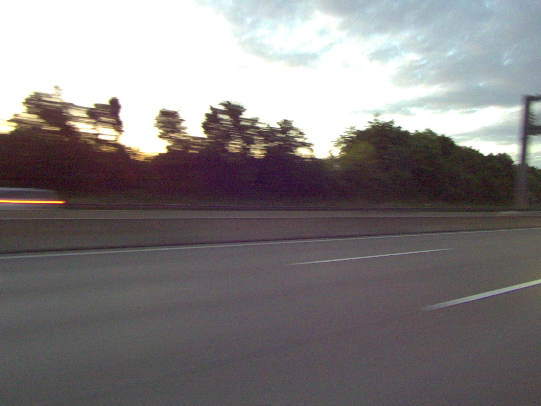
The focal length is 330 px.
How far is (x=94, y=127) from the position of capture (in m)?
35.4

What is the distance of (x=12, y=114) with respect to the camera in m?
31.4

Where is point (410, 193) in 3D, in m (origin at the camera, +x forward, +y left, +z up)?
(60.99, -25.51, 1.72)

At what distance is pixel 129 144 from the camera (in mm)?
35896

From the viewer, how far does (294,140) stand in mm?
44183

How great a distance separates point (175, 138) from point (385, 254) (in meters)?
30.1

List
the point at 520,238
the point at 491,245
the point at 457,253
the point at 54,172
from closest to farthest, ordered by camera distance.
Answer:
1. the point at 457,253
2. the point at 491,245
3. the point at 520,238
4. the point at 54,172

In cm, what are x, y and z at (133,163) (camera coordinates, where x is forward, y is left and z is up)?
(3507, 1459, 405)

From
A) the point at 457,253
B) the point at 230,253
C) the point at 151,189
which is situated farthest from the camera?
the point at 151,189

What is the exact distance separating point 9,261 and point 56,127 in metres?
29.6

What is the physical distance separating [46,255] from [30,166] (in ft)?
86.5

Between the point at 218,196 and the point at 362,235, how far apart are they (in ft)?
84.0

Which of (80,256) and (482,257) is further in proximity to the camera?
(482,257)

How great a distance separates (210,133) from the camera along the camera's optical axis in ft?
131

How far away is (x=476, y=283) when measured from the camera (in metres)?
6.53

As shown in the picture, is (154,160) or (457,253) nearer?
(457,253)

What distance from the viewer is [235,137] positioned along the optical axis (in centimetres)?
4017

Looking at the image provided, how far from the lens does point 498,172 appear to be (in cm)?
7857

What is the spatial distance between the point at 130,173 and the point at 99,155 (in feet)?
12.5

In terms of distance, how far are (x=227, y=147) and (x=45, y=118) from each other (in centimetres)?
1875

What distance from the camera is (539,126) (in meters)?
27.5

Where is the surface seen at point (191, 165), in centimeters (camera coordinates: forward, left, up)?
(3828, 916, 411)
